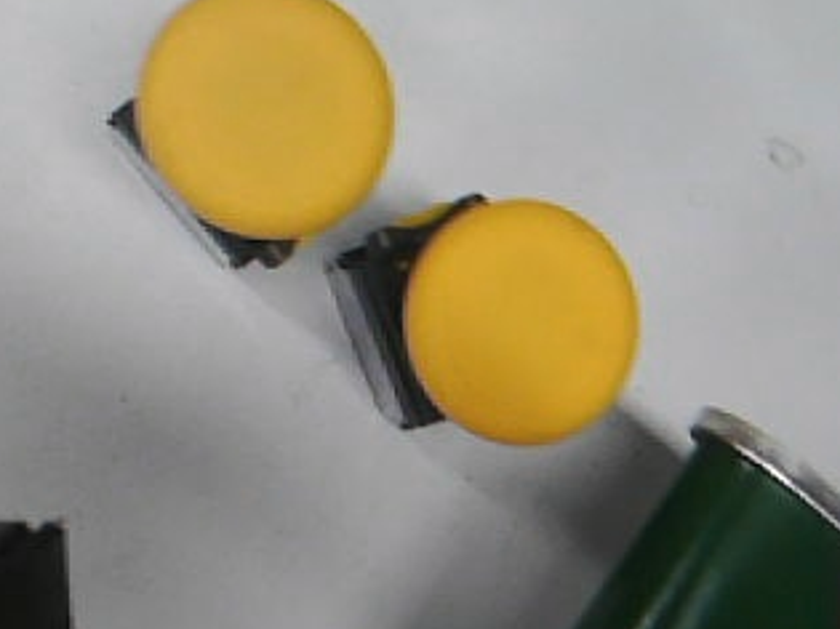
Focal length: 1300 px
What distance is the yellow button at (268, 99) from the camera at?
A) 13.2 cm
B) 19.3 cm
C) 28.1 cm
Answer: B)
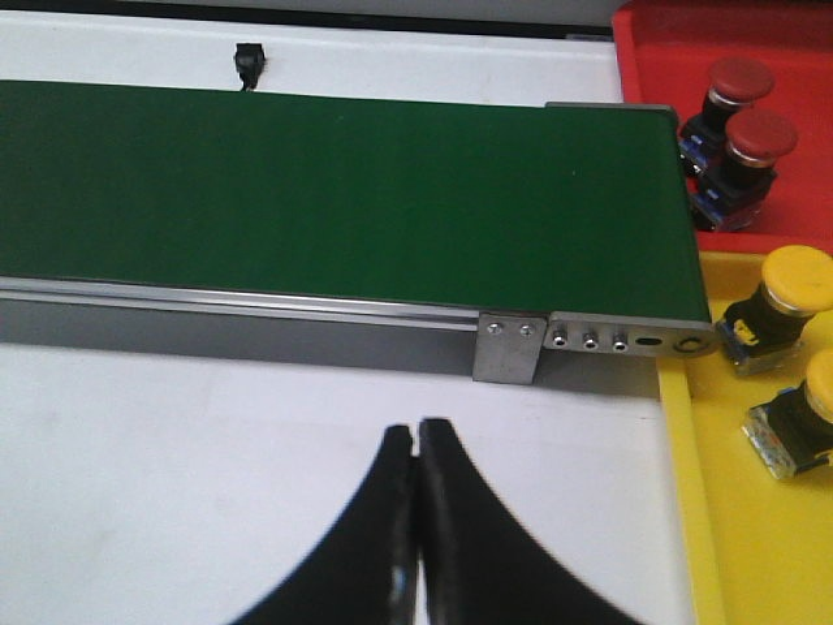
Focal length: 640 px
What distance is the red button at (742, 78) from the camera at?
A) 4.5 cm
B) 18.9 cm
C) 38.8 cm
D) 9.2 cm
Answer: C)
